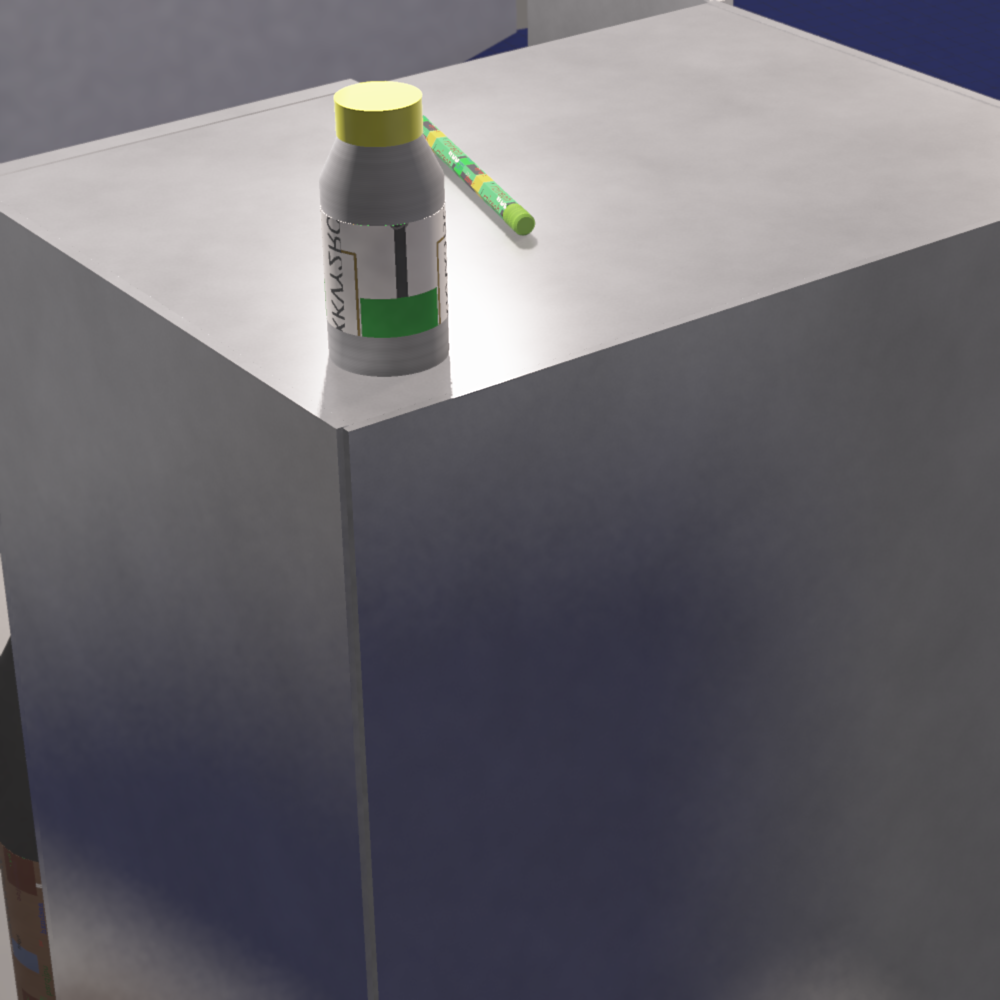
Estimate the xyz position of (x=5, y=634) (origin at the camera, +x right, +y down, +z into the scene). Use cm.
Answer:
(-36.3, 9.9, 191.4)

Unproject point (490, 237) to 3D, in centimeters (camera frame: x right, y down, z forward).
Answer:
(-0.4, -10.4, 102.8)

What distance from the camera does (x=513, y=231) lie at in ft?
3.388

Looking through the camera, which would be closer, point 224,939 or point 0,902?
point 224,939

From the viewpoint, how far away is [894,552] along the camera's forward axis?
1.071m

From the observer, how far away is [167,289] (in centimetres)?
98.8

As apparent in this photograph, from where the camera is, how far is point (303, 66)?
17.854ft

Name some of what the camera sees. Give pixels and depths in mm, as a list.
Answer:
- bottle (384, 235): 889 mm

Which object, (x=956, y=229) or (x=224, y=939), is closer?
(x=956, y=229)

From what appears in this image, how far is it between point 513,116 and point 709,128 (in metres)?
0.088

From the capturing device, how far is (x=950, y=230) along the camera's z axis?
102.4 centimetres

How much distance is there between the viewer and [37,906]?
140.6 cm

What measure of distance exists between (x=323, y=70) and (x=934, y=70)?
141.7 cm

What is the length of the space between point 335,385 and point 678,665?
19.8 cm

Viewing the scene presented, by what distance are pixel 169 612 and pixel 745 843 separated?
0.845ft

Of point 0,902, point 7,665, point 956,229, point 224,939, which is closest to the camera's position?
point 956,229

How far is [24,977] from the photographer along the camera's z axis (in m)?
1.442

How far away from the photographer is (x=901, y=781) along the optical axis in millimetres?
1131
